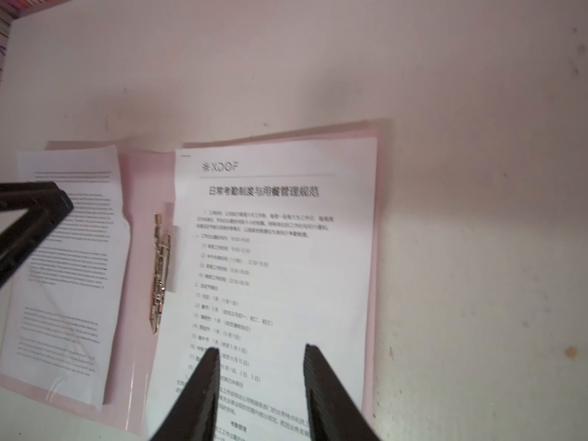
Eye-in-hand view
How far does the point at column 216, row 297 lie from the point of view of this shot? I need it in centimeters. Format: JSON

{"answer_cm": 25.2}

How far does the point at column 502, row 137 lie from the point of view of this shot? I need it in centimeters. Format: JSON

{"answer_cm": 21.6}

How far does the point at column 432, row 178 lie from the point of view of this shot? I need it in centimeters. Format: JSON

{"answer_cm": 22.3}

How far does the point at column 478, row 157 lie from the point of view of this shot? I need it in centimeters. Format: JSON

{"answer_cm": 21.8}

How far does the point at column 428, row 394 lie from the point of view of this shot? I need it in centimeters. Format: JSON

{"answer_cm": 20.7}

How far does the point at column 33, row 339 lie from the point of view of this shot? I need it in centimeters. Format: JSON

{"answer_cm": 30.5}

